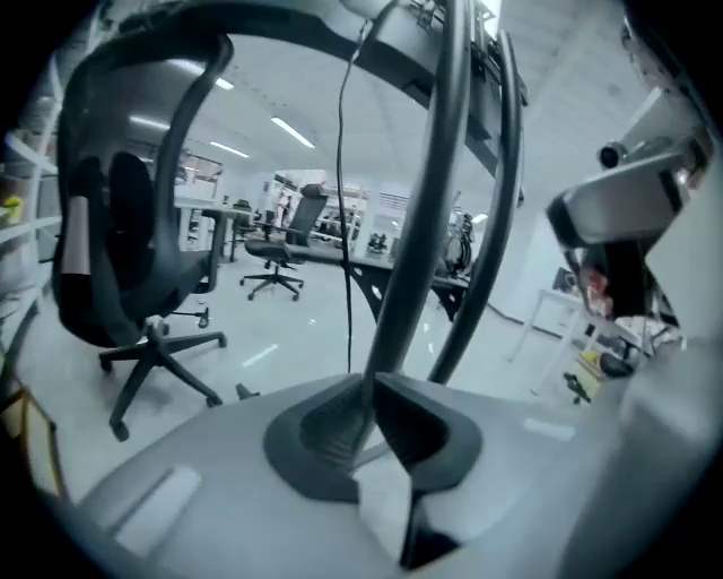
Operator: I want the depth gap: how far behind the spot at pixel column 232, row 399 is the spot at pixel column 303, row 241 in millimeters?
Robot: 950
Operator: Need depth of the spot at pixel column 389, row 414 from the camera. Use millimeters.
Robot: 85
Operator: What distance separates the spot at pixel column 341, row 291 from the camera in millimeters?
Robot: 2016
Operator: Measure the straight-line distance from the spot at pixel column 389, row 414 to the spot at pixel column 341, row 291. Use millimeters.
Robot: 1953
